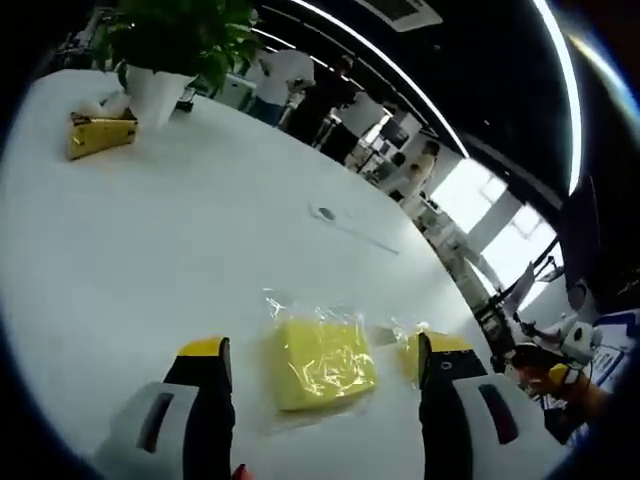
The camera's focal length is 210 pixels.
What's the 3D distance the square yellow silicone block at (322, 362) to the round yellow block at (411, 349)? Use a full sentence. Answer: From the square yellow silicone block at (322, 362) to the round yellow block at (411, 349) it is 17.8 cm.
Could you check if the square yellow silicone block at (322, 362) is closer to the camera than 6 cm? Yes or no? Answer: No
Give me the depth of the round yellow block at (411, 349). Use a full sentence. Answer: The round yellow block at (411, 349) sits 25.7 cm from the camera.
Not the pixel distance, the real one: how far is the surface at (399, 303) from the white table at (150, 230)? Use a full sentence. Answer: The segment joining the surface at (399, 303) and the white table at (150, 230) has a length of 41.3 cm.
Work out which of the surface at (464, 210) and the white table at (150, 230) is closer to the camera. Use a full sentence. Answer: Of the surface at (464, 210) and the white table at (150, 230), the camera is closer to the white table at (150, 230).
